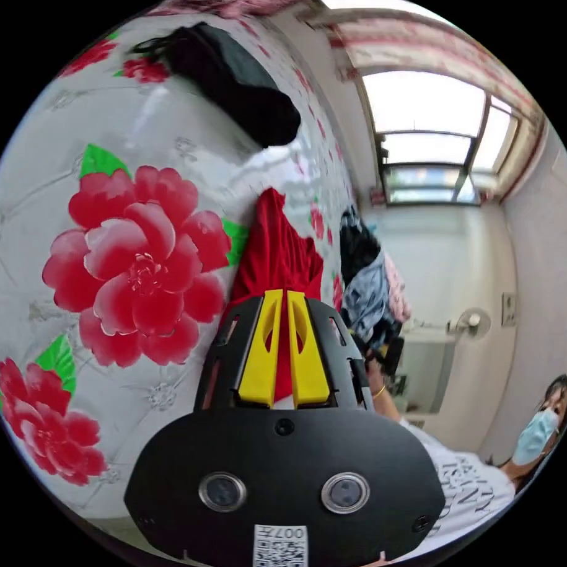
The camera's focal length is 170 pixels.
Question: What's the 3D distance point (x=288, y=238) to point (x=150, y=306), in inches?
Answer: ~10.9 inches

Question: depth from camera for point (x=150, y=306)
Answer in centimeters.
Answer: ~12.5 centimeters

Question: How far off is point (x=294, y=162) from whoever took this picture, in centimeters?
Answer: ~40.4 centimeters

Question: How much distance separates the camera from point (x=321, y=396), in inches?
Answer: ~2.3 inches

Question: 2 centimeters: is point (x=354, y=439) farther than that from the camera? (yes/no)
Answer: yes

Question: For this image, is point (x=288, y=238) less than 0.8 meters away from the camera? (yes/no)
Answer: yes

